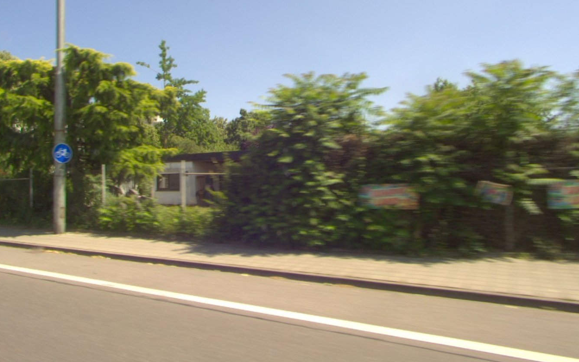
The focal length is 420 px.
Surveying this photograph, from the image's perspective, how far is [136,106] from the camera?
47.3 feet

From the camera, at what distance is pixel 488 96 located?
8701 mm

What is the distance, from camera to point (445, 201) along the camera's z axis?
29.5ft

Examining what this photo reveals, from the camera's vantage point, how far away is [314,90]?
9762 mm

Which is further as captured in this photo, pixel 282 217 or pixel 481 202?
pixel 282 217

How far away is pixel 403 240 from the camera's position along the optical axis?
9.39 meters

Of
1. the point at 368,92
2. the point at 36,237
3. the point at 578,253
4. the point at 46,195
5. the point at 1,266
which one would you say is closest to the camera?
the point at 1,266

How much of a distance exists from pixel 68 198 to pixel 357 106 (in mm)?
10845

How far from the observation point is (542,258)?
28.8ft

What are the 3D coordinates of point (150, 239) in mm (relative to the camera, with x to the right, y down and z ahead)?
(-3864, 1554, 11417)

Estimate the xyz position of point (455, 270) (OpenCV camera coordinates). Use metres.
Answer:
(2.92, 1.52, 7.78)

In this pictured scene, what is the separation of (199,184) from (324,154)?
724 inches

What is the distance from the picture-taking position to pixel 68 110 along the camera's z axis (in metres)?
13.3

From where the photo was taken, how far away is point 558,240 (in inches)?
352

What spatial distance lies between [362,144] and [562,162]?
13.2 ft

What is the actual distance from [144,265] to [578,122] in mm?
9430

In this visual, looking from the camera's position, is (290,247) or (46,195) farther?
(46,195)

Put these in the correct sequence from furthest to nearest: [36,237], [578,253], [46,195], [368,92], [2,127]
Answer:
[46,195] > [2,127] > [36,237] > [368,92] > [578,253]

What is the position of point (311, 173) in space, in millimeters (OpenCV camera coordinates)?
(474, -148, 9502)

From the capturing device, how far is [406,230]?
9.28m

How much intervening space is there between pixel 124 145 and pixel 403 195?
42.2 feet

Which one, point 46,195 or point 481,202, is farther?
point 46,195

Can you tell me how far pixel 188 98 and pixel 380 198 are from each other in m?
24.3
